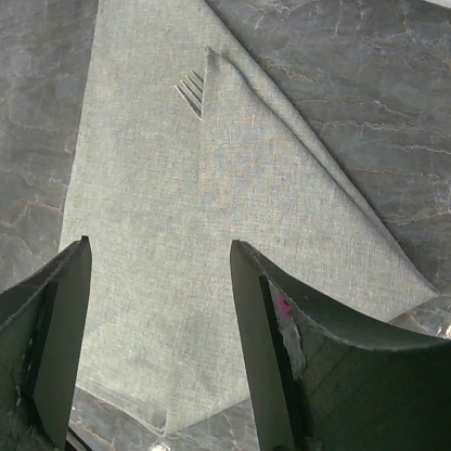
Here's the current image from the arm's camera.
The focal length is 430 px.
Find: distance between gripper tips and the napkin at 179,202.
0.218 metres

